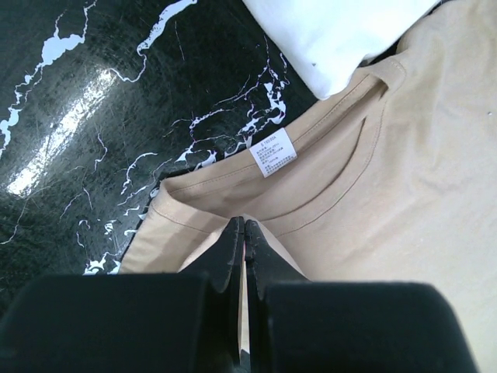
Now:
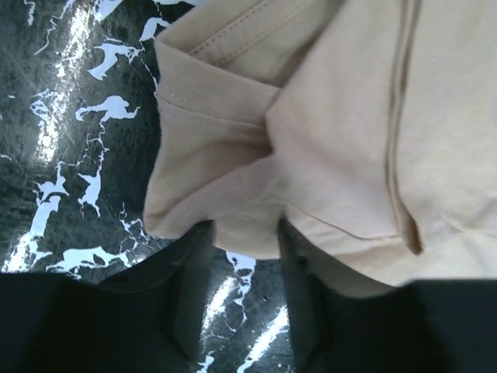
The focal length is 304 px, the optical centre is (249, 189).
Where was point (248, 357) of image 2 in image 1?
out of view
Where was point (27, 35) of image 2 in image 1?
[118, 197]
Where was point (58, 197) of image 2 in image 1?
[97, 270]
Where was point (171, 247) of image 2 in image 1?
on the gripper
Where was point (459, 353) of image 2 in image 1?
on the gripper
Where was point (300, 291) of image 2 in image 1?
on the gripper
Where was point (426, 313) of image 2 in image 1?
on the gripper
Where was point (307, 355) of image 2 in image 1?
on the gripper
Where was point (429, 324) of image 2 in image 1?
on the gripper
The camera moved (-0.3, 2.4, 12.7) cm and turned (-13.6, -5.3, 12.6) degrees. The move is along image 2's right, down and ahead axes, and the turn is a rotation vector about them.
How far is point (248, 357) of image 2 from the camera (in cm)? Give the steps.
In image 1: out of view, so can't triangulate
Depth by eye: about 22.7 cm
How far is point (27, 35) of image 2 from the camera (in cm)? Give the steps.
In image 1: (118, 197)
Lens distortion: small
Corrected for the turn = (118, 197) rotated by (13.6, 5.3, -12.6) degrees = (146, 150)
Parallax in x = 146 - 27 = 119 px
Pixels from centre = 146 - 249 = -103 px
Depth = (focal length * move right - pixels from centre * move ahead) / parallax = (304 * (-0.3) - (-103) * 12.7) / 119 = (-91.2 - (-1308.1)) / 119 = 1216.9 / 119 = 10.2 cm
